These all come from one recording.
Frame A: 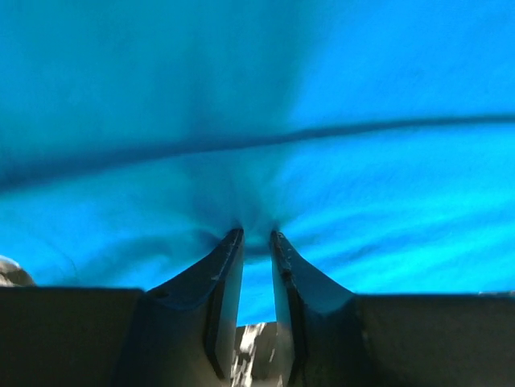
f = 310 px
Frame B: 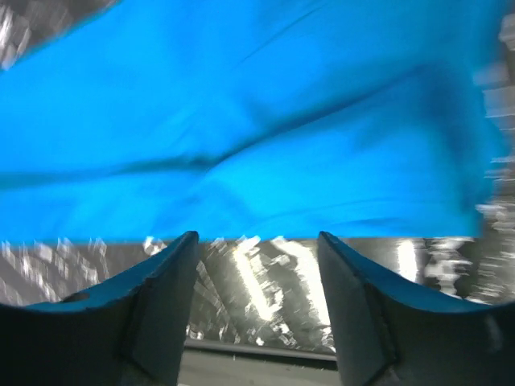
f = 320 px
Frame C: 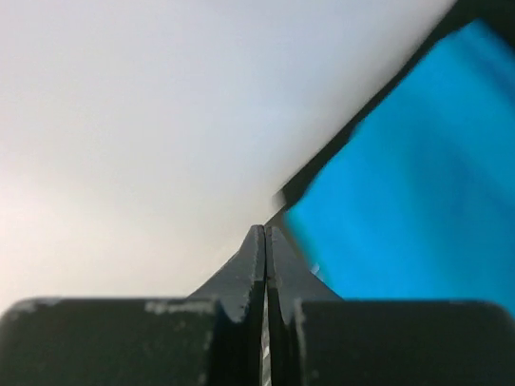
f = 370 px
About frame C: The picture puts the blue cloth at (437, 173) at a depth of 262 mm.
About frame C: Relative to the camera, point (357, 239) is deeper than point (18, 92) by 99 mm.
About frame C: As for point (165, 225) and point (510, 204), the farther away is point (165, 225).
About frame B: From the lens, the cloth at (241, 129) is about 253 mm away.
